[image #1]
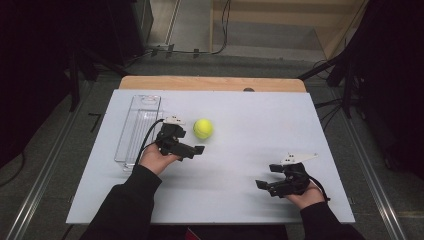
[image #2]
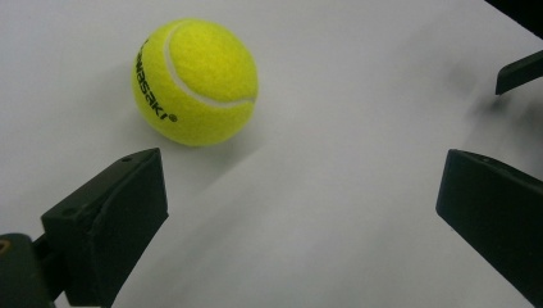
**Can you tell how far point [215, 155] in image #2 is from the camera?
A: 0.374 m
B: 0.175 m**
B

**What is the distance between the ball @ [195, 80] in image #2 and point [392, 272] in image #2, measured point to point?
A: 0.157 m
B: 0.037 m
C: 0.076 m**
A

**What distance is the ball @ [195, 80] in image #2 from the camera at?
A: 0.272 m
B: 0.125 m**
B

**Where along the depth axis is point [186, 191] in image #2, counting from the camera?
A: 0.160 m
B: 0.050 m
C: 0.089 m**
A

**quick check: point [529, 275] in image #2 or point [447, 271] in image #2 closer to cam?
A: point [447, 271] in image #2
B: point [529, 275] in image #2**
B

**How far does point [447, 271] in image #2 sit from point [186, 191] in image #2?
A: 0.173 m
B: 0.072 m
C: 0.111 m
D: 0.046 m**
A

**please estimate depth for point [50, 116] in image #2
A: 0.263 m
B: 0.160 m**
B

